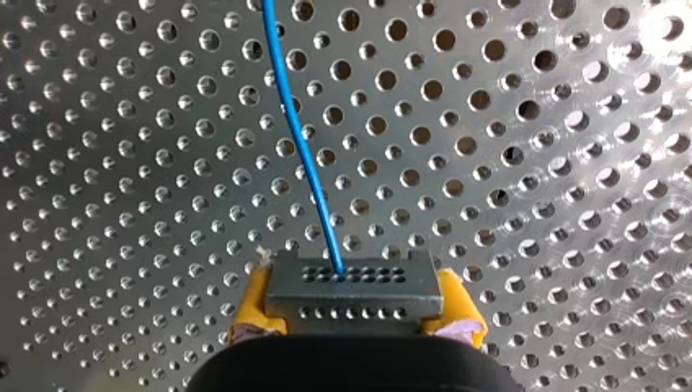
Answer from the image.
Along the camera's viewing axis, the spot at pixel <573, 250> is 22.0 cm out.
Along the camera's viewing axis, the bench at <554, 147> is 20.3 cm out.
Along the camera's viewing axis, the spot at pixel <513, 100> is 19.9 cm out.
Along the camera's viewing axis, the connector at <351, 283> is 11.7 cm out.
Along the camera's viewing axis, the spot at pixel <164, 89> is 22.2 cm out.
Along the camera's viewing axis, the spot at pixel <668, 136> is 19.3 cm out.
